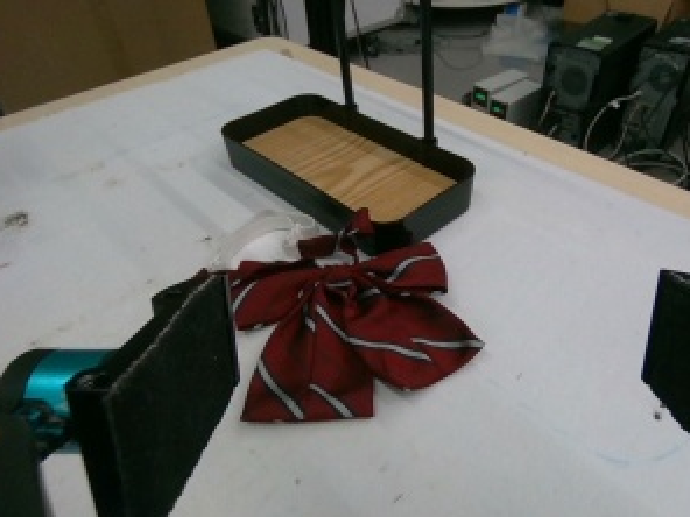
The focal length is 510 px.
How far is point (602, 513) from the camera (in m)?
0.208
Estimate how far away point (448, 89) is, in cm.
207.4
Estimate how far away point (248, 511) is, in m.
0.214
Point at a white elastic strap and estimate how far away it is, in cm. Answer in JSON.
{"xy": [269, 222], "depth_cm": 35.0}
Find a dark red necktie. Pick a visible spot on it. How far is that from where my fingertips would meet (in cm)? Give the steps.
Where the fingertips would meet: pixel (426, 308), depth ≈ 11.2 cm
Dark red necktie: pixel (364, 329), depth ≈ 27.5 cm
Forward = object depth − fingertip depth = 27.5 − 11.2 = 16.3 cm
Right of the fingertips ≈ -2.1 cm
Down from the fingertips ≈ 2.1 cm
Total distance = √(forward² + right² + down²) = √(16.3² + (-2.1)² + 2.1²) = 16.6 cm
